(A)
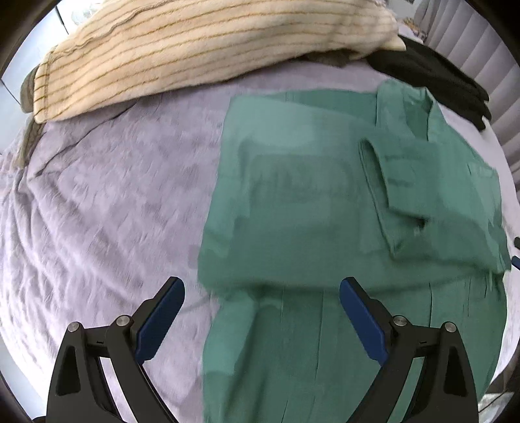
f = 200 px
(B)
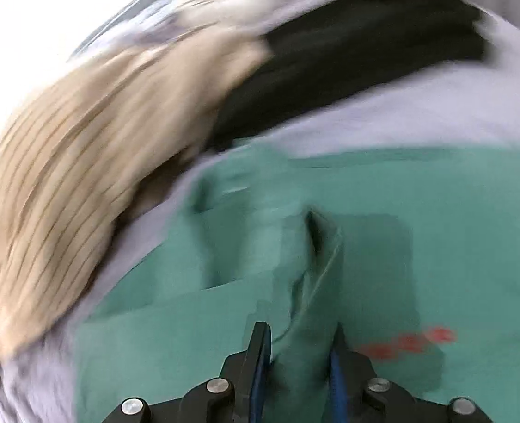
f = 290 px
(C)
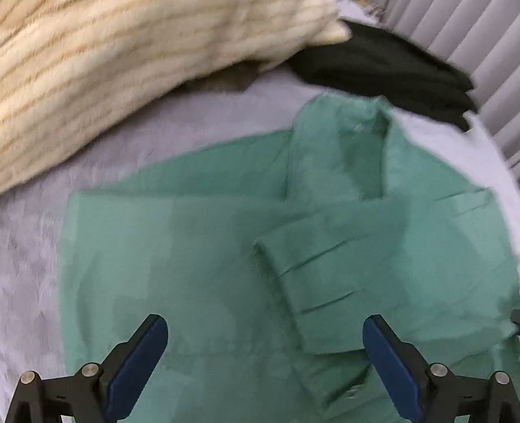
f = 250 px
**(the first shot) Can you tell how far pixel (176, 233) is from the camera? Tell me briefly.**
Close to 0.166 meters.

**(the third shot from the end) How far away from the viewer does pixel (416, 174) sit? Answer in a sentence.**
It's roughly 0.165 meters from the lens.

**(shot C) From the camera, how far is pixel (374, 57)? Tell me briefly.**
0.231 meters, roughly.

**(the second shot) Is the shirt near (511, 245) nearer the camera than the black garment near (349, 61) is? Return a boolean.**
true

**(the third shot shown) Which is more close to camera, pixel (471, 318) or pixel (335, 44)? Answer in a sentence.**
Pixel (471, 318) is closest.

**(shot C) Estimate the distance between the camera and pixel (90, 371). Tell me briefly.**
Roughly 0.057 meters.

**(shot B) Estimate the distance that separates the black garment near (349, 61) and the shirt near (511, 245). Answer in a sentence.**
My estimate is 0.242 meters.

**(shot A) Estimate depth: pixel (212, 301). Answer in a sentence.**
It's roughly 0.151 meters from the lens.

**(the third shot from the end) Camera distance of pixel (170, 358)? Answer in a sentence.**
I'd say 0.131 meters.

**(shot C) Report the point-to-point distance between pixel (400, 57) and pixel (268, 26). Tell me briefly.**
Just about 0.179 meters.

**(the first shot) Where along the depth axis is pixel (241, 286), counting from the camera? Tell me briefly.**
0.149 meters from the camera.

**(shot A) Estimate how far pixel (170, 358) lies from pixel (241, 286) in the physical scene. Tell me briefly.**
About 0.094 meters, straight-line.

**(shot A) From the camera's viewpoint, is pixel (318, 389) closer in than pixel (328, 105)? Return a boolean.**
true

